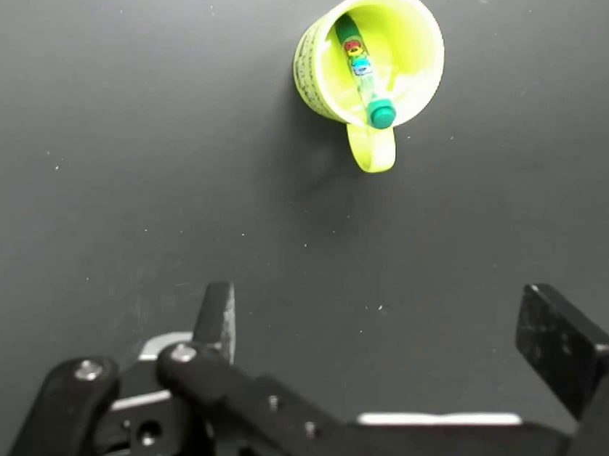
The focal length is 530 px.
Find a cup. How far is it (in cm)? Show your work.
Location: (394, 19)
Edges: (329, 11), (416, 114)
Size in the image = sqrt((416 - 329)^2 + (114 - 11)^2) = 135 px
Physical size: about 9.0 cm
Distance from the camera = focal length * physical size / size in the image = 530 * 9.0 / 135 = 35.3 cm
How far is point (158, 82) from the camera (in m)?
0.422
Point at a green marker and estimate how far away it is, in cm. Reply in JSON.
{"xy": [378, 104], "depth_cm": 34.0}
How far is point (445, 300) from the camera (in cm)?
50.8
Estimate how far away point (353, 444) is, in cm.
7.9
